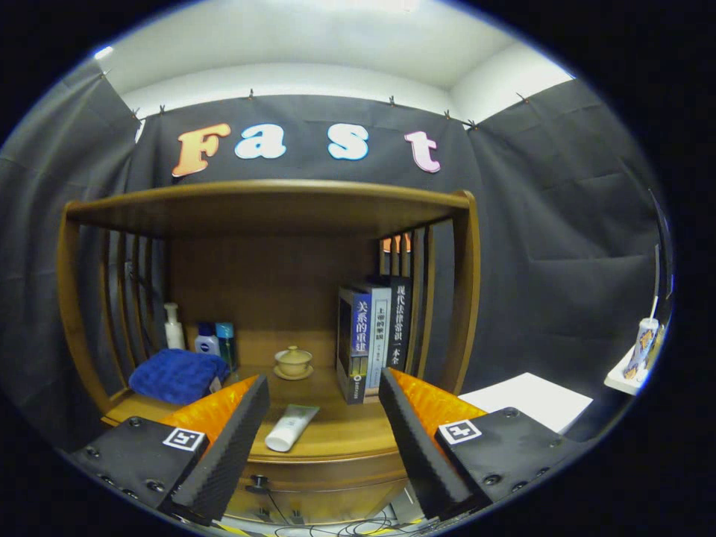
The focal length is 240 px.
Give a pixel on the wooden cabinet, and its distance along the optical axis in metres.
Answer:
(269,224), 0.464 metres

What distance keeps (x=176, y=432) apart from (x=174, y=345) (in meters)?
0.60

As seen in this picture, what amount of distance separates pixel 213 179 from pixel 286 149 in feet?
0.84

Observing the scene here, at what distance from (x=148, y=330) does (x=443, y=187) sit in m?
1.08

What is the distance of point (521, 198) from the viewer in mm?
990

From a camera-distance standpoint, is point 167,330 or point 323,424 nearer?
point 323,424

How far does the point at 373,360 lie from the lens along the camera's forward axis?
43.9 centimetres

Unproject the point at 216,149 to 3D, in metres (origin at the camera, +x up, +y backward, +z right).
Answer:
(0.466, -0.619, -0.446)

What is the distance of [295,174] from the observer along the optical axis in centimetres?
69.6

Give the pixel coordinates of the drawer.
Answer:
(314,485)

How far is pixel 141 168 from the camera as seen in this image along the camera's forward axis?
1.720 ft

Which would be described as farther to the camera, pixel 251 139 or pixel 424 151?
pixel 424 151

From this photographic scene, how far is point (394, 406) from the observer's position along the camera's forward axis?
10.5 cm

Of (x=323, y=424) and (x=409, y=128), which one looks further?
(x=409, y=128)

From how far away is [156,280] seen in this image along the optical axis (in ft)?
1.58

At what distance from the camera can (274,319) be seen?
0.59 metres

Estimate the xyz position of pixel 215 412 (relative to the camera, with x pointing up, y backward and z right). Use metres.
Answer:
(-0.075, -0.077, -0.061)

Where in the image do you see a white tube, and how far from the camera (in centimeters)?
(291,427), 31.6 centimeters

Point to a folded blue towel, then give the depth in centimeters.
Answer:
(177, 375), 35.3 centimeters

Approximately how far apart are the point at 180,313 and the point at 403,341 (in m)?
0.58

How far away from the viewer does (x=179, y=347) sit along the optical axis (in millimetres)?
470
